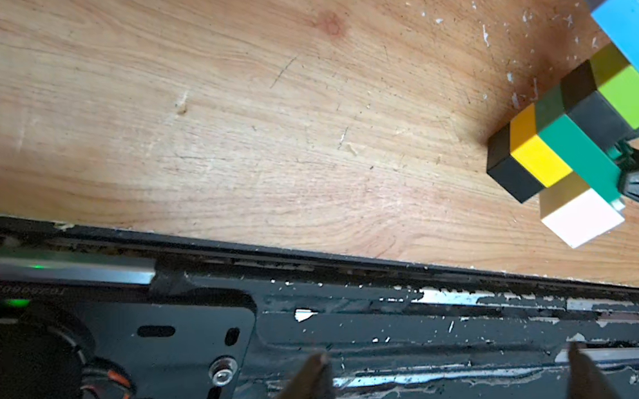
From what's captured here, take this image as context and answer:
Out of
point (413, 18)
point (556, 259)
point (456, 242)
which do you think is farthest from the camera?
point (556, 259)

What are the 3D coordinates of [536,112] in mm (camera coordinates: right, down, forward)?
(120, -44, 219)

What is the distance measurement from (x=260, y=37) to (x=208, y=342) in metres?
0.150

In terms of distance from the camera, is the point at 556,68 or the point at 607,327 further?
the point at 607,327

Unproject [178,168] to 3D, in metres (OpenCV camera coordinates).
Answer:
(-0.062, -0.015, 0.228)

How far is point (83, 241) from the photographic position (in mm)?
242

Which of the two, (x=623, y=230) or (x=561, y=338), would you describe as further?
(x=561, y=338)

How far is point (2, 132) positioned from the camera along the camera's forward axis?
0.210 m

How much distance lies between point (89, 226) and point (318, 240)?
4.05 inches

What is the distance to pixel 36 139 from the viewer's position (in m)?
0.212

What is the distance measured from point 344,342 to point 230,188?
0.409ft

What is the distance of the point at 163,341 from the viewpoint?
25.7cm

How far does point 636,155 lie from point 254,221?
0.212m

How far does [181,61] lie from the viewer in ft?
0.680

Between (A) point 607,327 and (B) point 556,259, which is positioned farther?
(A) point 607,327

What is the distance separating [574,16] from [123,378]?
0.305 m

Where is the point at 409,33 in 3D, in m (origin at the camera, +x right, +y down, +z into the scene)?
(0.046, -0.082, 0.218)

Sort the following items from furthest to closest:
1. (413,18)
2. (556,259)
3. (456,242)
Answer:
(556,259) > (456,242) > (413,18)

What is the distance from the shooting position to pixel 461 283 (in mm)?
299

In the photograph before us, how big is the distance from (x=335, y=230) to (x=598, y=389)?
0.626ft

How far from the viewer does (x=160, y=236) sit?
0.249 metres

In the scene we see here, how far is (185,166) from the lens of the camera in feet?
0.747

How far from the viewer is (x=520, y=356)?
0.347 m
